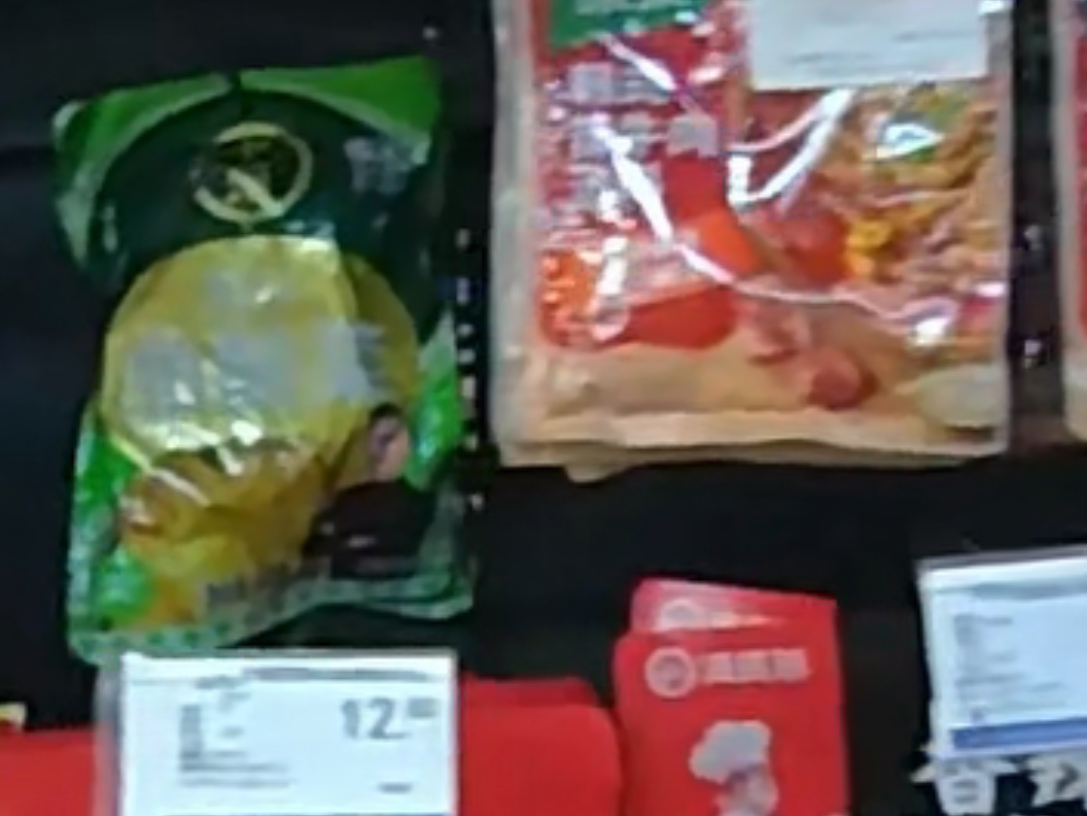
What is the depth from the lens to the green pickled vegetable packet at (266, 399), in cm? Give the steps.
Edges: (247, 68), (247, 642)
Physical size across the line of sight: about 21.6 cm
Size in the image = 642 - 68 = 574 px
Focal length: about 1810 px
Depth = focal length * physical size / size in the image = 1810 * 21.6 / 574 = 68.1 cm
